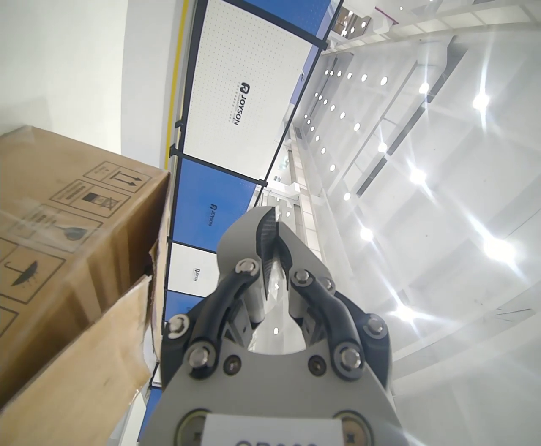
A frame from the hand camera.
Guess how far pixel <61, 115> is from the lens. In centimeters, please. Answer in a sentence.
In camera coordinates, pixel <61, 115> has a depth of 23.4 cm.
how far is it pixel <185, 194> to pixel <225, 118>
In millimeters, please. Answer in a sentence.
Measured in 3D, the distance from pixel <185, 194> to pixel <225, 118> is 1134 mm.
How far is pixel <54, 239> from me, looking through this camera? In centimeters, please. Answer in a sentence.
In camera coordinates, pixel <54, 239> has a depth of 12.7 cm.
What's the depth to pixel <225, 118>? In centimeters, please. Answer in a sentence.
In camera coordinates, pixel <225, 118> has a depth of 206.9 cm.
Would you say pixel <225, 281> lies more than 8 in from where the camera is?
No.
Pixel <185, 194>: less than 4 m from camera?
Yes.
